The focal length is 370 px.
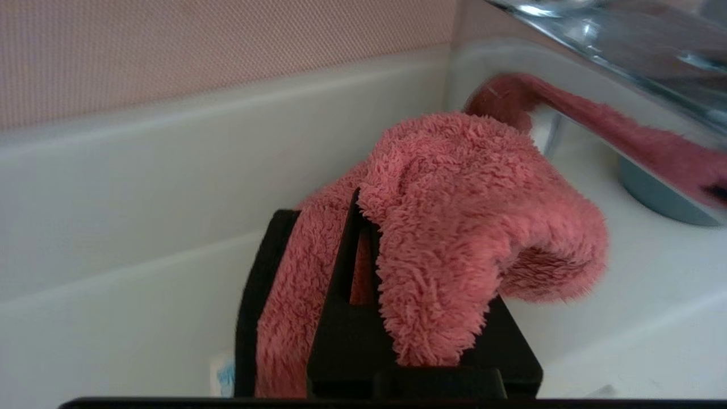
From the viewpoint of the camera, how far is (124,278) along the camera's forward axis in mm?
223

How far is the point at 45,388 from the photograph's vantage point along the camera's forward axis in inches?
7.13

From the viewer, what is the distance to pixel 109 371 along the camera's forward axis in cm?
18.5

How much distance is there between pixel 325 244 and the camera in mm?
106

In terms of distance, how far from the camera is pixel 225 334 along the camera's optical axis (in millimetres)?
195

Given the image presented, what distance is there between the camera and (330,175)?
234 millimetres

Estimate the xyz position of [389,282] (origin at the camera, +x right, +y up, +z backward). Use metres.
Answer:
(0.006, -0.015, -0.075)

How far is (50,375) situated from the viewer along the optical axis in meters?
0.186

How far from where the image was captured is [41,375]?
186mm

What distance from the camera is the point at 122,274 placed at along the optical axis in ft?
0.730

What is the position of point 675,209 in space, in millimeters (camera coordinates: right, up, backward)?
(190, 0, -220)
